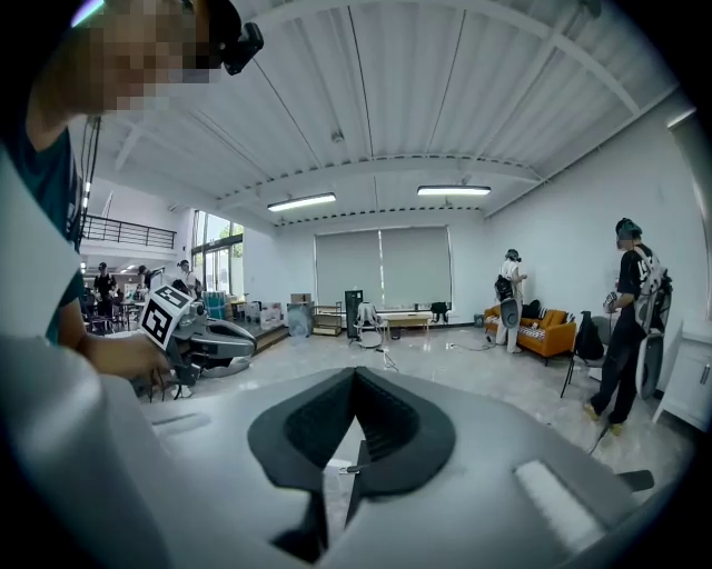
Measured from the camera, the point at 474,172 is 1.96 m away.
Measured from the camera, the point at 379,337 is 3.34 m away.
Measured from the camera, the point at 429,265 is 4.25 m away.
